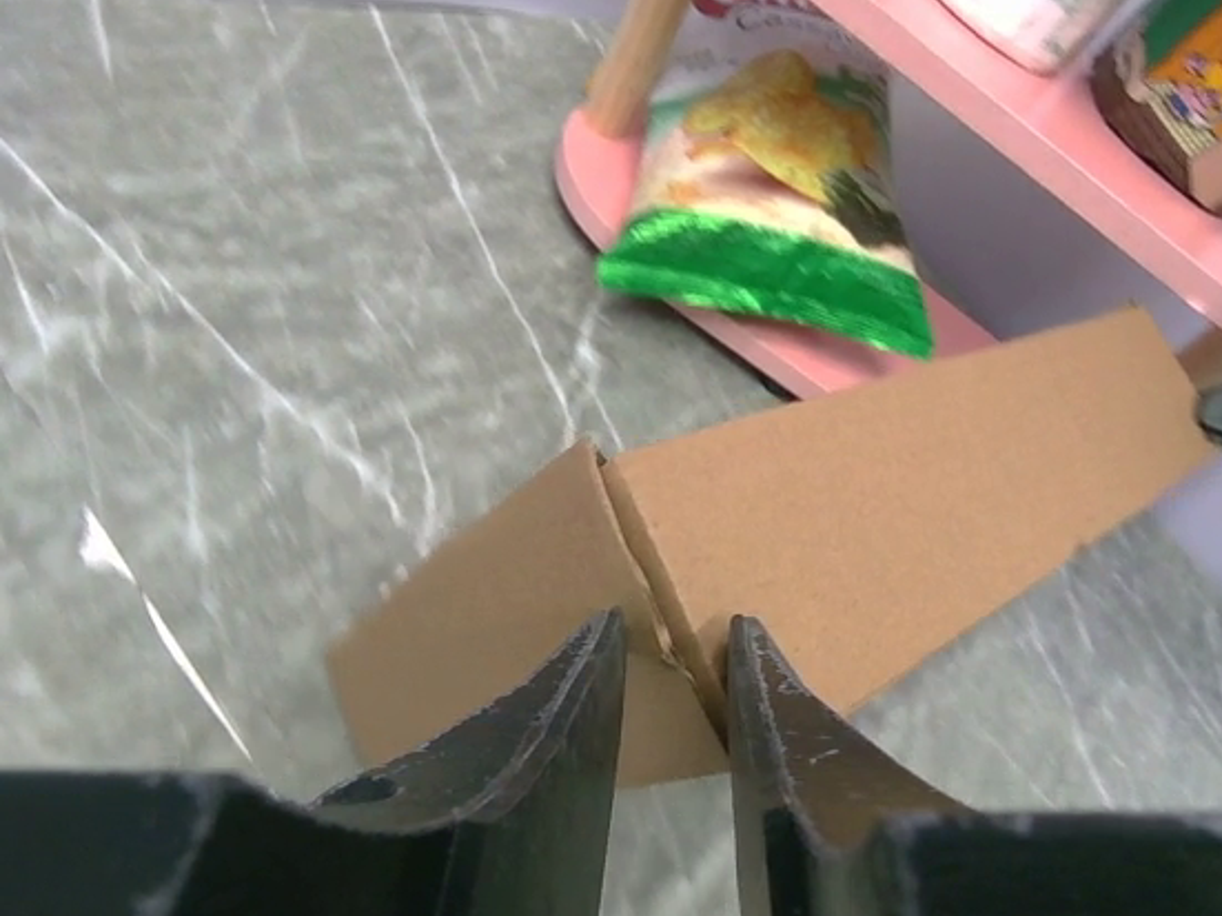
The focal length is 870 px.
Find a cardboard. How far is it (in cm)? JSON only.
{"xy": [870, 517], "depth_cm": 18.1}
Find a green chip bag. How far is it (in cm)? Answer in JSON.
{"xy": [761, 207], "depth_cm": 42.4}
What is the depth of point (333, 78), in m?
0.453
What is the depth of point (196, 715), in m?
0.268
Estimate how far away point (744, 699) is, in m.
0.109
